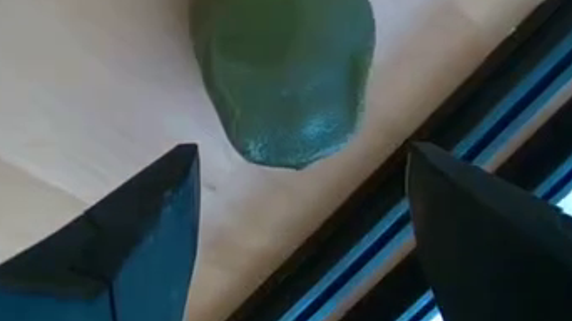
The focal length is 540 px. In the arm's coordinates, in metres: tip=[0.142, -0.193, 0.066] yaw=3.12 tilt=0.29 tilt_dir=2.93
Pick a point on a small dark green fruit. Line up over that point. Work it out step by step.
Small dark green fruit: at (283, 39)
Where the gripper would land: (237, 107)
Gap right in the image ≈ 0.011 m
Gap up in the image ≈ 0.018 m
Image right, in the arm's axes = (cos(yaw), sin(yaw)) = (cos(3.12), sin(3.12)) = (-1.000, 0.022)
Image up, in the arm's axes = (-sin(yaw), cos(yaw)) = (-0.022, -1.000)
Move = gap right · image right + gap up · image up = 0.011 · (-1.000, 0.022) + 0.018 · (-0.022, -1.000) = (-0.011, -0.018) m
Goal = tip + move = (0.142, -0.193) + (-0.011, -0.018) = (0.131, -0.211) m
Distance to move = √((-0.011)² + (-0.018)²) = 0.021 m
Lined up before the move (within 0.02 m)? 0.021 ≥ 0.02, so no
